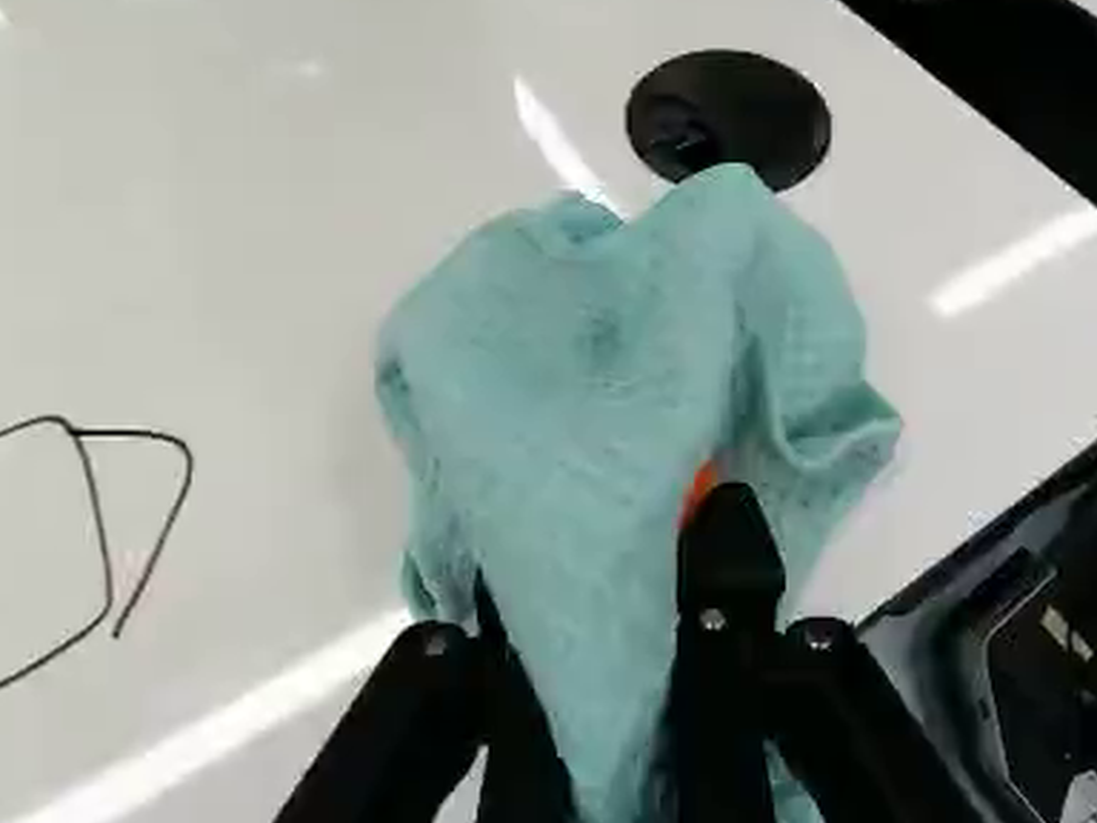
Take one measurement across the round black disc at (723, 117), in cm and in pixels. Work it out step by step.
Real size ~ 8.9 cm
Edge pixels: (626, 107), (830, 129)
Size in the image = sqrt((830 - 626)**2 + (129 - 107)**2) = 205 px
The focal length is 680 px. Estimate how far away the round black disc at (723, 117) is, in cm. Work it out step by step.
Distance from the camera = focal length * real size / size in the image = 680 * 8.9 / 205 = 29.5 cm
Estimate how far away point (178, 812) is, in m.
0.17
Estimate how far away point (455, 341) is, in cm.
14.9
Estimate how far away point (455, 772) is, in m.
0.13
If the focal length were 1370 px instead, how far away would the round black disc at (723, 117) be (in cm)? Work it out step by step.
Distance from the camera = focal length * real size / size in the image = 1370 * 8.9 / 205 = 59.5 cm
